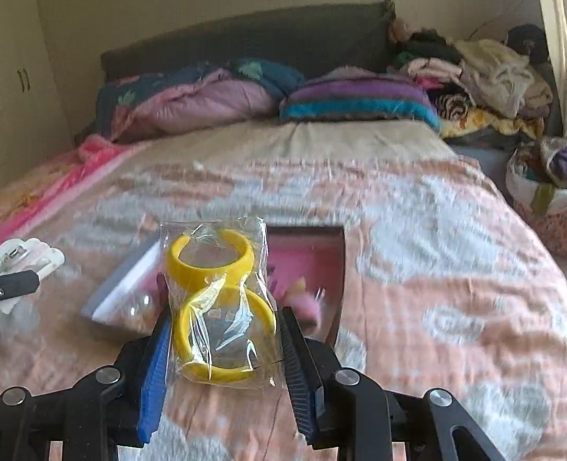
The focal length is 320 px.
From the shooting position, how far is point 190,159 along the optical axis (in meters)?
0.99

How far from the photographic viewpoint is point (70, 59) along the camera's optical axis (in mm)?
2116

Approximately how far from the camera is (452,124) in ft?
4.43

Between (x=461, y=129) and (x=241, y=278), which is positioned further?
(x=461, y=129)

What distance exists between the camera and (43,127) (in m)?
2.19

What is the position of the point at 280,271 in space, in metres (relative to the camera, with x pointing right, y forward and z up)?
(-0.003, 0.431, -0.055)

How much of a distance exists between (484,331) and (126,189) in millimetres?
840

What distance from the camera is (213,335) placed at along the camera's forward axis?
11.5 centimetres

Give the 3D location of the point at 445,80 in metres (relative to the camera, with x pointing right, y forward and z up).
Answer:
(0.839, 1.333, 0.731)

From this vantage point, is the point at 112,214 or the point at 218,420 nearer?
the point at 218,420

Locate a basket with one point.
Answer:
(565, 205)

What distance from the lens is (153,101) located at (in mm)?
1259

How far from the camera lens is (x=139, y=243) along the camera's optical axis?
0.53 metres

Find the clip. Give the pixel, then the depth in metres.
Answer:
[28,258], 0.188 metres

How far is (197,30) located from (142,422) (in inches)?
94.41

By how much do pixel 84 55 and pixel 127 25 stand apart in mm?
520

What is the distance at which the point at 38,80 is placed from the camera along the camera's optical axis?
2.04 meters

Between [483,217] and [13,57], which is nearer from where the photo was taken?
[483,217]

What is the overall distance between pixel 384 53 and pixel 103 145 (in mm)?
1716
